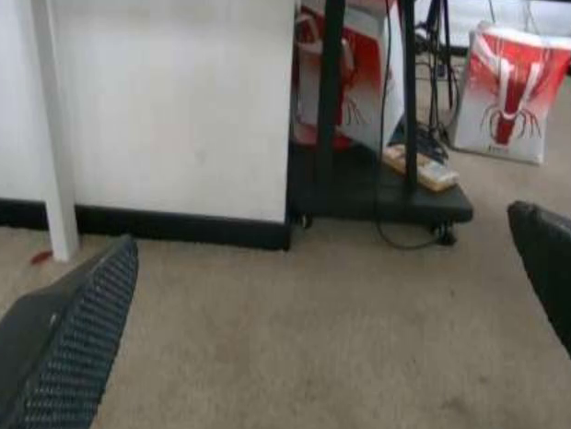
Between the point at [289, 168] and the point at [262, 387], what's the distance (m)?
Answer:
Somewhere around 0.480 m.
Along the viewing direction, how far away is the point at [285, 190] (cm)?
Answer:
Its depth is about 90.7 cm.
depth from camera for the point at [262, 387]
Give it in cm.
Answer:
Around 66.5 cm.
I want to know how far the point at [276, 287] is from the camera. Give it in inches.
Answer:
Depth: 33.4 in.
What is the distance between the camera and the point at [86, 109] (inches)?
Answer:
Around 33.6 in.
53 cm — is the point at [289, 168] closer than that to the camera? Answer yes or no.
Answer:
No.
